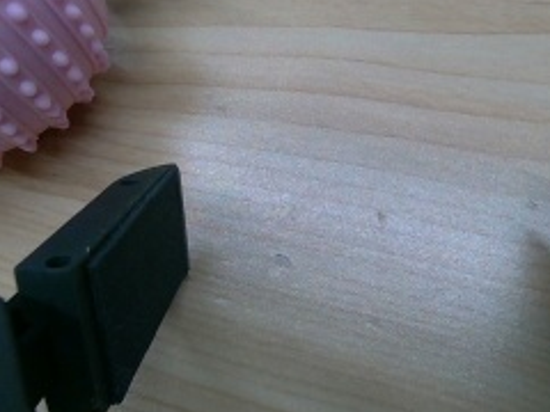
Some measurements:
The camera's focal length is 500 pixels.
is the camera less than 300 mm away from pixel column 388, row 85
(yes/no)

yes

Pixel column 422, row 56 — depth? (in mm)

120 mm

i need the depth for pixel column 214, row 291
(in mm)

102 mm

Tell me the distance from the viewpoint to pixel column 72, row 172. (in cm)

11.6 cm

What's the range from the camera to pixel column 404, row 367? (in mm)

92 mm

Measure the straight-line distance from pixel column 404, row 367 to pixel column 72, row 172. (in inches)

3.2 in

